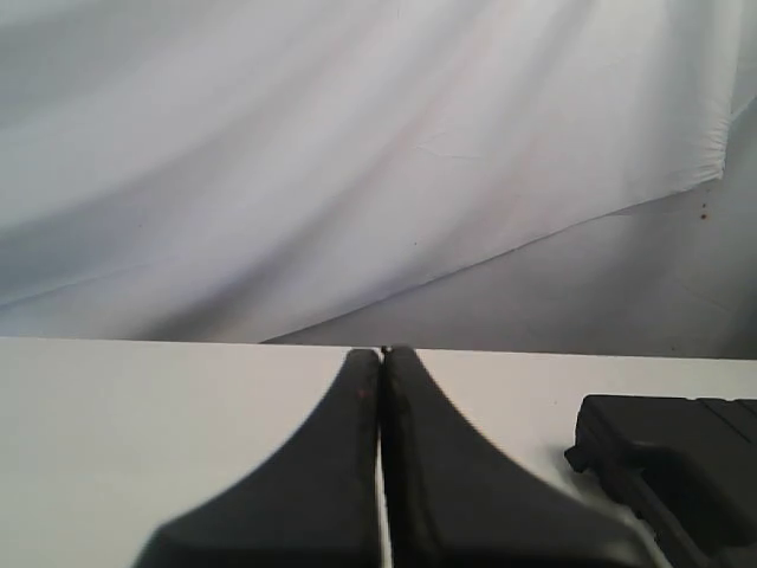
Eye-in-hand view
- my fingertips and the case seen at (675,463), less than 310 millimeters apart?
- No.
